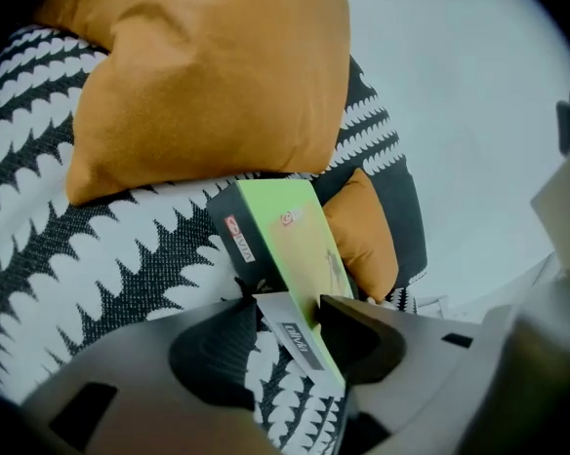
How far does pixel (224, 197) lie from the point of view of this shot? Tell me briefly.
The camera is separated from pixel (224, 197) by 8 cm.
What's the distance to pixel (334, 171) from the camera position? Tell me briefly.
Measured from the camera, pixel (334, 171) is 35 cm away.
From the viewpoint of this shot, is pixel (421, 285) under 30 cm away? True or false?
false
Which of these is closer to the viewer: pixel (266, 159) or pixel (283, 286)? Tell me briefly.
Comparing pixel (266, 159) with pixel (283, 286), the nearer to the camera is pixel (283, 286).
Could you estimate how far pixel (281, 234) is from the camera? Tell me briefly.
Measured from the camera, pixel (281, 234) is 9 cm away.
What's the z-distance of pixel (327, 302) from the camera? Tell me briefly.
Pixel (327, 302) appears at a camera distance of 8 cm.
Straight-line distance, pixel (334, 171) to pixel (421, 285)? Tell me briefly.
The distance of pixel (334, 171) from pixel (421, 285) is about 80 cm.
